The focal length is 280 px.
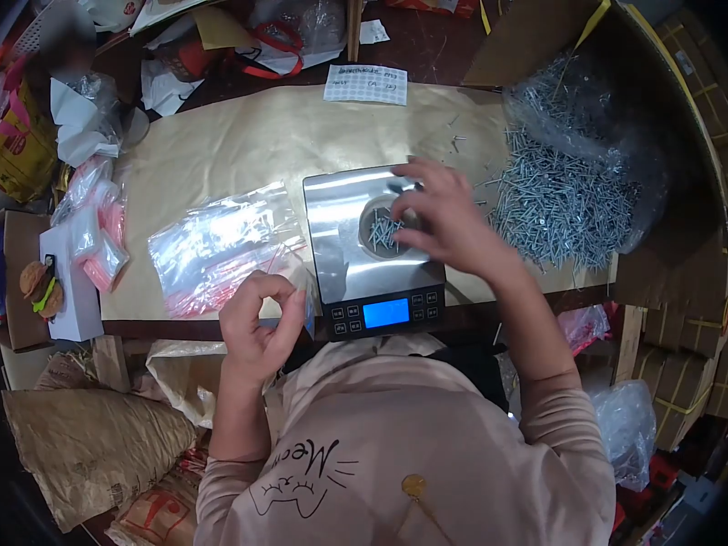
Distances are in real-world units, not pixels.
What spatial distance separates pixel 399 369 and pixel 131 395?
2.194ft

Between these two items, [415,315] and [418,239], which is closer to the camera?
[418,239]

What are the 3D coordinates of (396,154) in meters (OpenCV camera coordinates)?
(0.048, -0.169, 0.375)

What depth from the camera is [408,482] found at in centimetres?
17.2

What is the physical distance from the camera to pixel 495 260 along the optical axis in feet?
0.81

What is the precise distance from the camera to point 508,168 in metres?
0.39

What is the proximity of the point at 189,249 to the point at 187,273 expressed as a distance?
3.5 cm

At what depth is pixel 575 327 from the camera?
1.793ft

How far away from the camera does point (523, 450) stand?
0.570ft

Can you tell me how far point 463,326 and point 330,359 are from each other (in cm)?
20.9

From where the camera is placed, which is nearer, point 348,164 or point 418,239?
point 418,239

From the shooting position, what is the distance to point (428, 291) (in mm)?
367

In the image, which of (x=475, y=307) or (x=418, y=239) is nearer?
(x=418, y=239)

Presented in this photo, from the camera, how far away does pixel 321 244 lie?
340 mm

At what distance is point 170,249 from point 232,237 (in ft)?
0.35

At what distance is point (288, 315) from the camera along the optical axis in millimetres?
219

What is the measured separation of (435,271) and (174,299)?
37.2 centimetres

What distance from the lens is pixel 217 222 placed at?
13.78 inches

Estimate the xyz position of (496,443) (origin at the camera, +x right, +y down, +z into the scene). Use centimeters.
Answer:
(11.3, 14.4, 18.5)

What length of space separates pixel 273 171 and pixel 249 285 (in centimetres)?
23.3

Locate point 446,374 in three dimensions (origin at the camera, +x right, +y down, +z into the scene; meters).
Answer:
(0.110, 0.134, 0.343)
